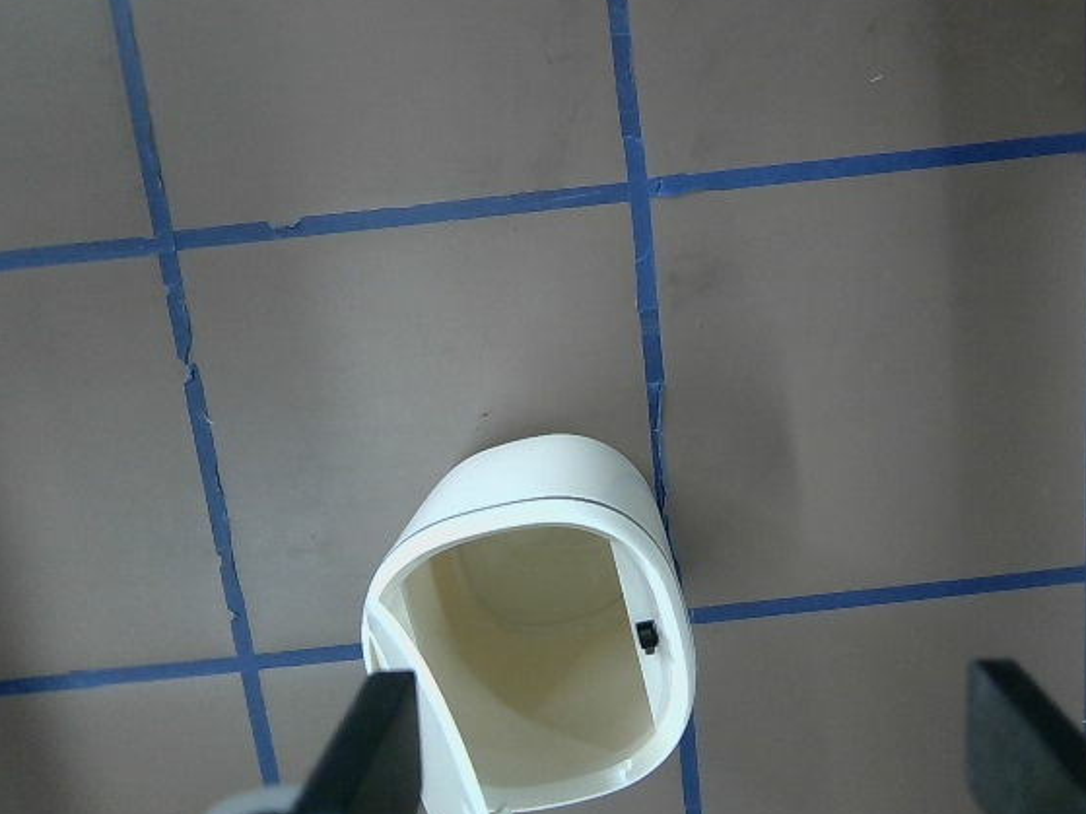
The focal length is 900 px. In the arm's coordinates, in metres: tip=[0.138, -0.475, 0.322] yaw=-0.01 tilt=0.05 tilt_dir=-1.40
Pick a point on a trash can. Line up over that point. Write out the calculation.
Trash can: at (527, 597)
Going straight down, the gripper lands at: (639, 387)
Error right in the image ~ -0.063 m
Error up in the image ~ -0.115 m
Image right, in the arm's axes = (cos(yaw), sin(yaw)) = (cos(-0.01), sin(-0.01)) = (1.000, -0.010)
Image up, in the arm's axes = (-sin(yaw), cos(yaw)) = (0.010, 1.000)
Move = error right * image right + error up * image up = -0.063 * (1.000, -0.010) + (-0.115) * (0.010, 1.000) = (-0.064, -0.114) m
Goal = tip + move = (0.138, -0.475) + (-0.064, -0.114) = (0.074, -0.589) m
Length of the move = sqrt((-0.064)**2 + (-0.114)**2) = 0.131 m
Lined up before the move (within 0.02 m)? 0.131 >= 0.02, so no
